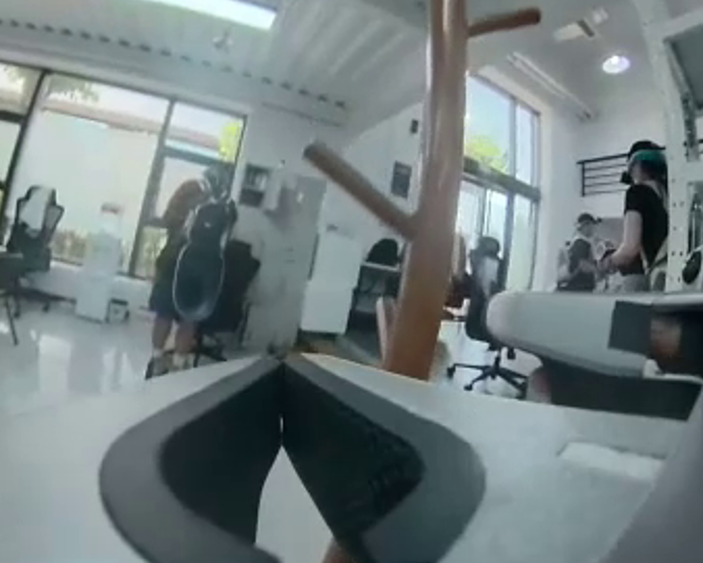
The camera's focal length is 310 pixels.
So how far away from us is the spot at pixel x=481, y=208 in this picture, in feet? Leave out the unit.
13.0

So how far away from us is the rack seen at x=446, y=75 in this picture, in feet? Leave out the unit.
0.7

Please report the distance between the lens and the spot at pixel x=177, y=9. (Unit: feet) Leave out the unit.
5.7

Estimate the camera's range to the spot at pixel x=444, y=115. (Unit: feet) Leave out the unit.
0.7

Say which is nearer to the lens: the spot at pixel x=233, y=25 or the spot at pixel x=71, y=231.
spot at pixel x=233, y=25

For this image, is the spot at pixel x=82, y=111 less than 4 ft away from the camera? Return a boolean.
false

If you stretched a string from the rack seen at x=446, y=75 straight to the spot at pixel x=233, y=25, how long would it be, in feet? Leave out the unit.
9.7

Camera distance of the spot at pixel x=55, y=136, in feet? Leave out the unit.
7.3

